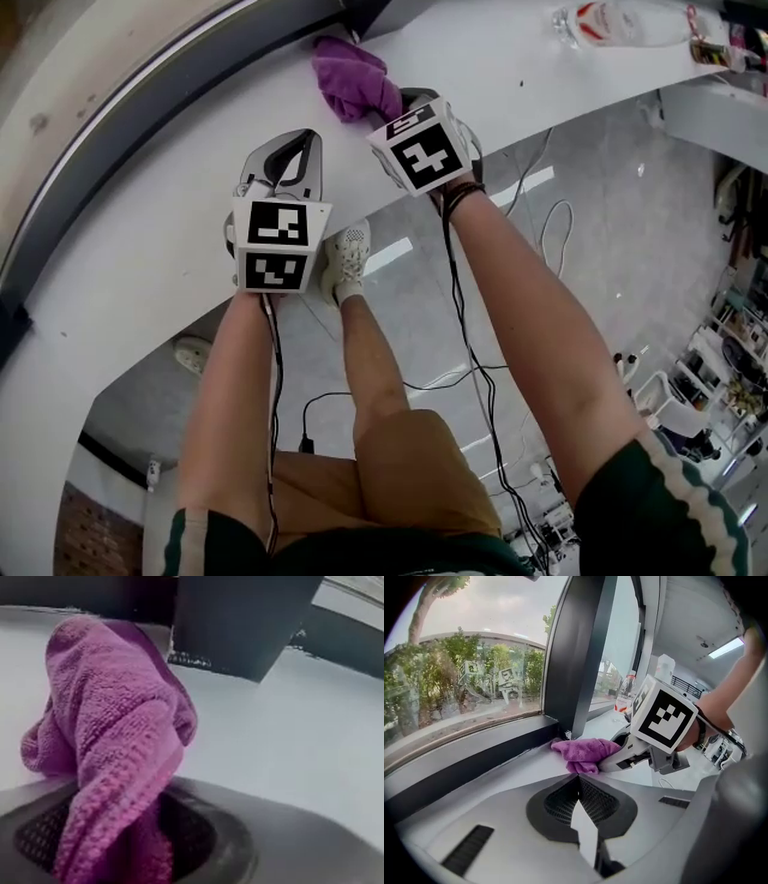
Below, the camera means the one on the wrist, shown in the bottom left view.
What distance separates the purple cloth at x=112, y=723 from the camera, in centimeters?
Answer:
8.0 cm
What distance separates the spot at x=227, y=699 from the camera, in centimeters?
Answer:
15.1 cm
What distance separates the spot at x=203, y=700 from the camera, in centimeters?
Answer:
14.6 cm
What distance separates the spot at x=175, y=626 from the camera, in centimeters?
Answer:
11.7 cm
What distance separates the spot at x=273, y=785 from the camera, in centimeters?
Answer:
13.5 cm
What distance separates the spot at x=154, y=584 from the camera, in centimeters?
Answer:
13.0 cm
